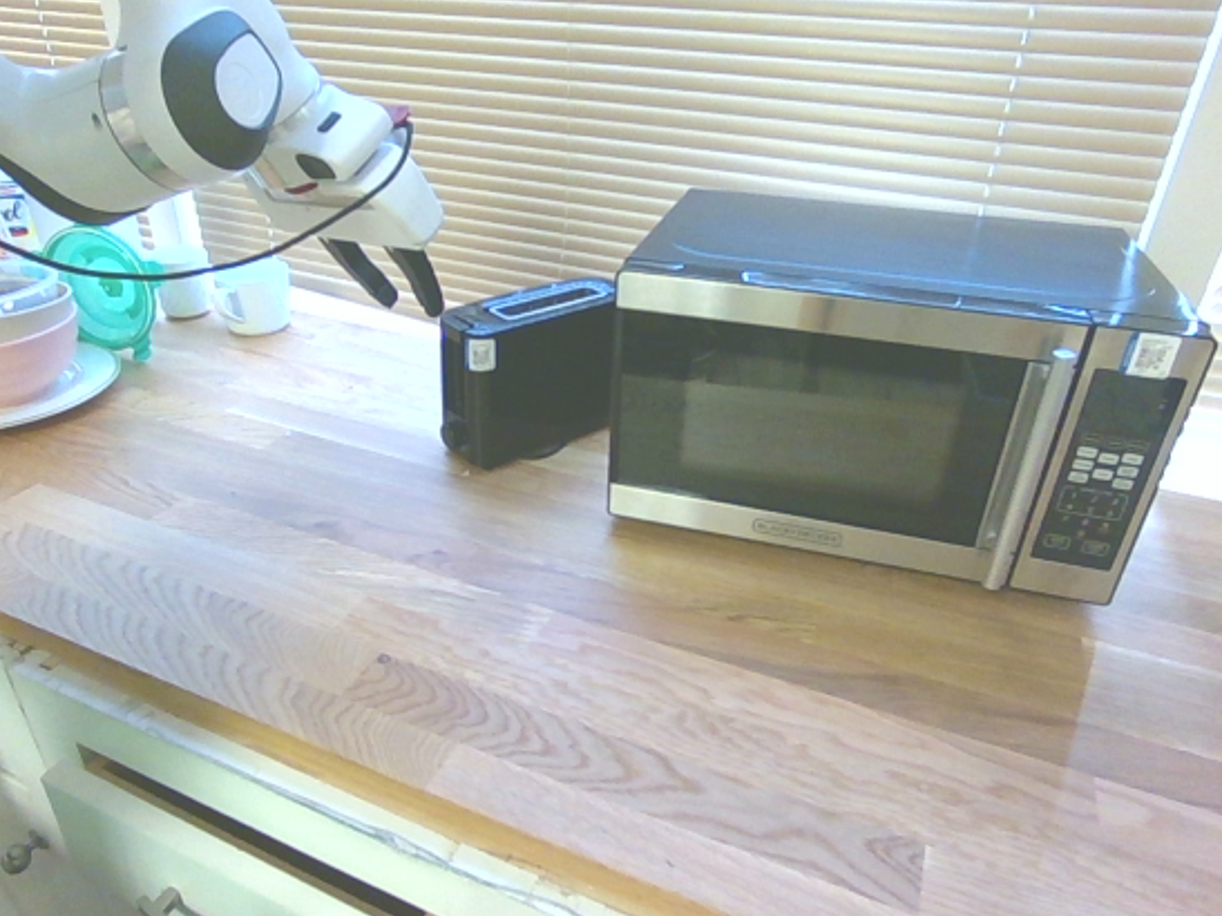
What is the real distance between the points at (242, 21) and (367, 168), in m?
0.125
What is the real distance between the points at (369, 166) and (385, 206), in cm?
3.0
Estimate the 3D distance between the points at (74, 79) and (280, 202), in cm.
21.6
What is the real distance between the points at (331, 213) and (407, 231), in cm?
8.6
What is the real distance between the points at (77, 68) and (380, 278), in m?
0.313
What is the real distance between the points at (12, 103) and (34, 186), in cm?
5.2
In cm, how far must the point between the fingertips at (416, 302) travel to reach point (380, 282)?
3.9
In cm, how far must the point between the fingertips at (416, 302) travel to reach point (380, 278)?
4.1
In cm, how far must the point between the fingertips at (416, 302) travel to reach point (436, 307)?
4.4
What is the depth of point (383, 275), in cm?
83.0
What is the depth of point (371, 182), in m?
0.647
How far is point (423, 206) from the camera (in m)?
0.676
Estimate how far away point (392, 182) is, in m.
0.654
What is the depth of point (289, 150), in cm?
64.2
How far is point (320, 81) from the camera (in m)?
0.652
